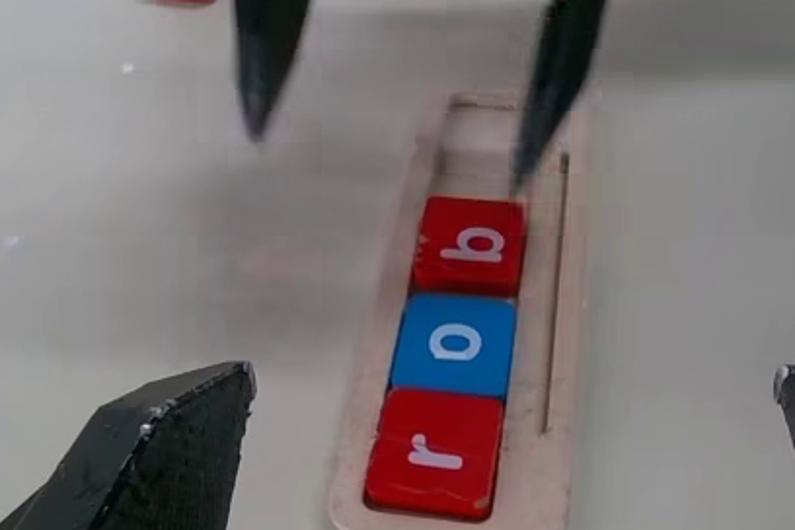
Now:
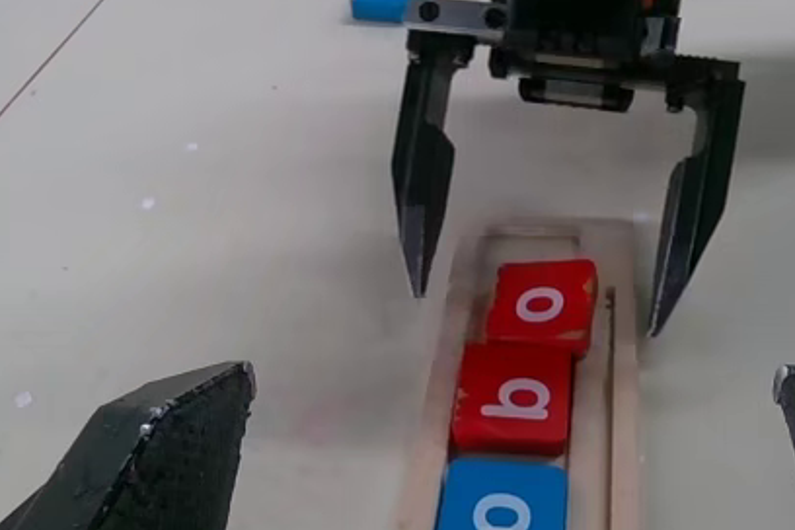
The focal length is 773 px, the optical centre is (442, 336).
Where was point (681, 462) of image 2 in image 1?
[620, 305]
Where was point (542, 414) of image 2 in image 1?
[497, 257]
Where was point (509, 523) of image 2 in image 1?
[462, 348]
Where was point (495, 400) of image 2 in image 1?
[454, 245]
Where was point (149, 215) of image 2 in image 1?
[128, 78]
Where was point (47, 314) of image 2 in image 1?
[30, 166]
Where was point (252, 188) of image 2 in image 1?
[229, 56]
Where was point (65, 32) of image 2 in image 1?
out of view
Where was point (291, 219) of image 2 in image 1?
hidden
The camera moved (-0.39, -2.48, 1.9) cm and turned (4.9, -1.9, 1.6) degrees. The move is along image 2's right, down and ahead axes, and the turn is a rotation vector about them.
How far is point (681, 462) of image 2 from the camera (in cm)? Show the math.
Same point in image 1: (620, 305)
Lens distortion: small
Without the rotation = (620, 305) rotated by (-4.9, 1.9, -1.6) degrees = (647, 366)
Shift in y = 366 - 462 = -96 px
Pixels from centre = 366 - 336 = 30 px
Depth = (focal length * move down - pixels from centre * move ahead) / shift = (773 * (-2.48) - 30 * 1.9) / (-96) = (-1917.04 - 57) / (-96) = -1974.04 / (-96) = 20.6 cm
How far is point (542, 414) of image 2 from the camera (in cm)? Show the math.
Same point in image 1: (497, 257)
Lens distortion: small
Without the rotation = (497, 257) rotated by (-4.9, 1.9, -1.6) degrees = (521, 321)
Shift in y = 321 - 414 = -93 px
Pixels from centre = 321 - 336 = -15 px
Depth = (focal length * move down - pixels from centre * move ahead) / shift = (773 * (-2.48) - (-15) * 1.9) / (-93) = (-1917.04 - (-28.5)) / (-93) = -1888.54 / (-93) = 20.3 cm
